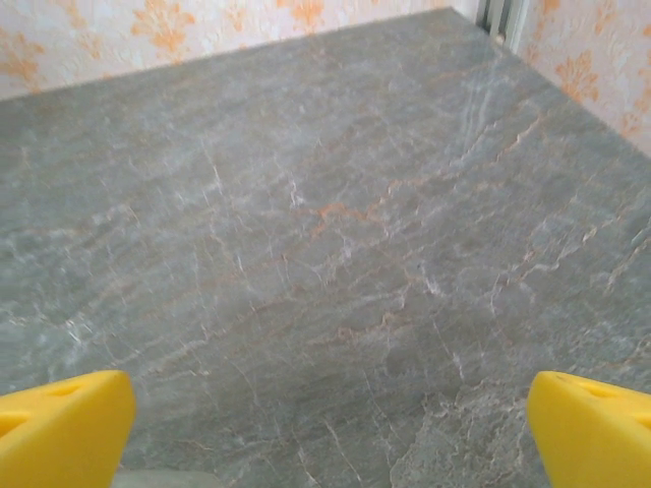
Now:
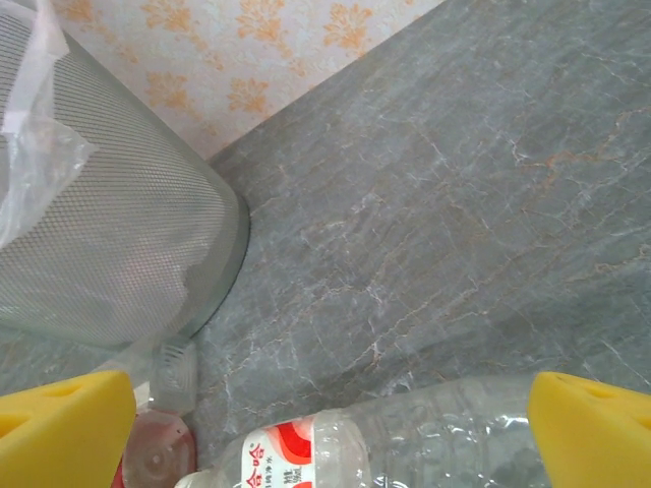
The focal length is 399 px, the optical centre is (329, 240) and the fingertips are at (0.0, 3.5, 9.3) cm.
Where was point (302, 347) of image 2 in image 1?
out of view
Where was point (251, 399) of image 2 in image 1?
out of view
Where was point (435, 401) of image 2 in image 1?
out of view
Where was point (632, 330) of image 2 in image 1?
[357, 411]
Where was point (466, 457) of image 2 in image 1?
out of view
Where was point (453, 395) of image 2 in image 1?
out of view
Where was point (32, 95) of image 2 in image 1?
out of view
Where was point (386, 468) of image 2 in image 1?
out of view
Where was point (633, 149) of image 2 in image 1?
[397, 216]
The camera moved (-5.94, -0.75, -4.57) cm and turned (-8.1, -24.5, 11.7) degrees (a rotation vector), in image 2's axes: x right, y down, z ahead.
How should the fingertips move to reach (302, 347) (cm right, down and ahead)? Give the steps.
In image 1: out of view, so can't triangulate
Depth by eye: about 30.5 cm
Right of the camera = (x - centre x) * depth / focal length = (302 - 329) * 30.5 / 399 = -2.1 cm
Down from the camera = (y - centre y) * depth / focal length = (347 - 240) * 30.5 / 399 = 8.2 cm
From the fingertips = (right, down, depth) - fingertips = (-2.1, 8.2, 30.5) - (0.0, 3.5, 9.3) = (-2.1, 4.7, 21.2) cm
Would closing now pinch that exact spot? no
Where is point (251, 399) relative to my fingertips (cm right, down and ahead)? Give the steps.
In image 1: out of view, so can't triangulate
Depth by eye: about 30.7 cm
Right of the camera = (x - centre x) * depth / focal length = (251 - 329) * 30.7 / 399 = -6.0 cm
Down from the camera = (y - centre y) * depth / focal length = (399 - 240) * 30.7 / 399 = 12.2 cm
From the fingertips = (right, down, depth) - fingertips = (-6.0, 12.2, 30.7) - (0.0, 3.5, 9.3) = (-6.0, 8.7, 21.4) cm
Would closing now pinch that exact spot? no
